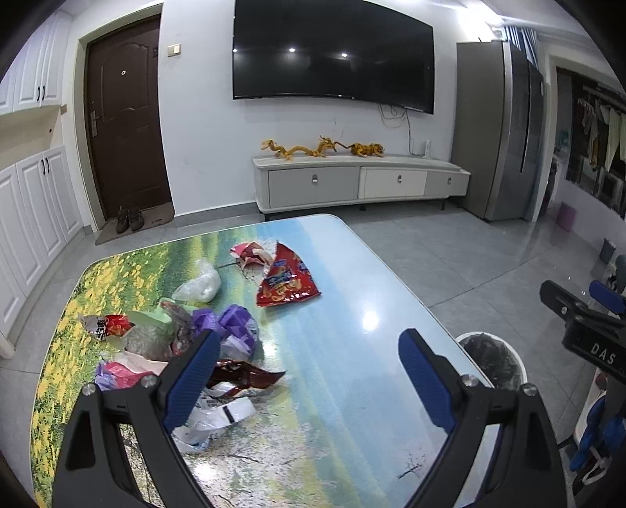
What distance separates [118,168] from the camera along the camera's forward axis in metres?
1.567

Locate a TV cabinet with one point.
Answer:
[360,186]

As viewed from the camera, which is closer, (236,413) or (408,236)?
(236,413)

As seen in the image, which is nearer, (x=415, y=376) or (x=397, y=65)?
(x=415, y=376)

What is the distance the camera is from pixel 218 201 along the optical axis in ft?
5.094

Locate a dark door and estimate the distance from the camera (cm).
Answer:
(123, 133), 141.9 cm

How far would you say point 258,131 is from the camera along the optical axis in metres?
1.360

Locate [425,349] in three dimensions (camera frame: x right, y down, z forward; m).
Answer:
(0.047, 0.035, 0.085)

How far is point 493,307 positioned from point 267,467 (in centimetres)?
115.7

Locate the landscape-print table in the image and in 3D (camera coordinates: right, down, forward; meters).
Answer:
[352, 391], at (0.040, 0.121, 0.202)

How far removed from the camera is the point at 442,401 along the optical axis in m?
0.063

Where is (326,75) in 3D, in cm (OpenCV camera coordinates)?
(10.2, -120.3, 119.0)

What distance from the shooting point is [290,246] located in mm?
411

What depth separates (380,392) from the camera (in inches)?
7.82

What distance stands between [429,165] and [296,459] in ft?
6.300

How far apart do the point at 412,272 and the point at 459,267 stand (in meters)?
0.320

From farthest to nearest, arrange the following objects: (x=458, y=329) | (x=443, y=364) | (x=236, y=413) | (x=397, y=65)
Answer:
1. (x=397, y=65)
2. (x=458, y=329)
3. (x=236, y=413)
4. (x=443, y=364)

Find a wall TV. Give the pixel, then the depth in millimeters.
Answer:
[333, 59], 1126 millimeters

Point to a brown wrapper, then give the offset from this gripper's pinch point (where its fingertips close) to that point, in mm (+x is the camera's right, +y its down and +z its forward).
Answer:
(243, 377), offset (-59, 67, 60)

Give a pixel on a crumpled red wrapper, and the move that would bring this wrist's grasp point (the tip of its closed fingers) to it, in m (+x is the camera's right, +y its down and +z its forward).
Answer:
[250,254], offset (-0.088, -0.048, 0.223)

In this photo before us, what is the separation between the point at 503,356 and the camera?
1.344ft

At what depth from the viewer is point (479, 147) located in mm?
1525

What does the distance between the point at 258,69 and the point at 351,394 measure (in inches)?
61.83
